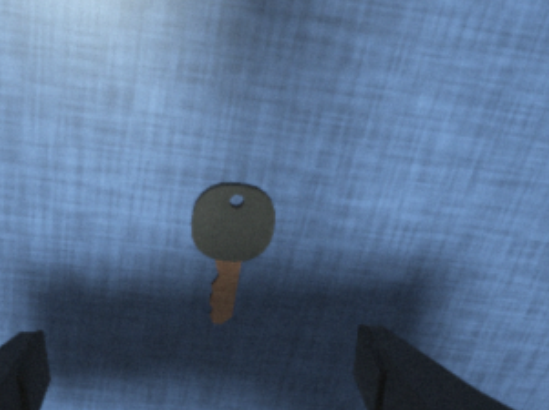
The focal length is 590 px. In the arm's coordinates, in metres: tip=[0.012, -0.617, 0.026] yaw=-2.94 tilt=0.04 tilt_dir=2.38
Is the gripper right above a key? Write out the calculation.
Key: at (230, 235)
Where the gripper would land: (197, 300)
Gap right in the image ≈ 0.010 m
Gap up in the image ≈ 0.023 m
Image right, in the arm's axes = (cos(yaw), sin(yaw)) = (cos(-2.94), sin(-2.94)) = (-0.980, -0.200)
Image up, in the arm's axes = (-sin(yaw), cos(yaw)) = (0.200, -0.980)
Move = gap right × image right + gap up × image up = 0.010 × (-0.980, -0.200) + 0.023 × (0.200, -0.980) = (-0.005, -0.025) m
New position = tip + move = (0.012, -0.617) + (-0.005, -0.025) = (0.007, -0.642) m
Distance to move = √((-0.005)² + (-0.025)²) = 0.025 m
Lined up (within 0.02 m)? 0.025 ≥ 0.02, so no
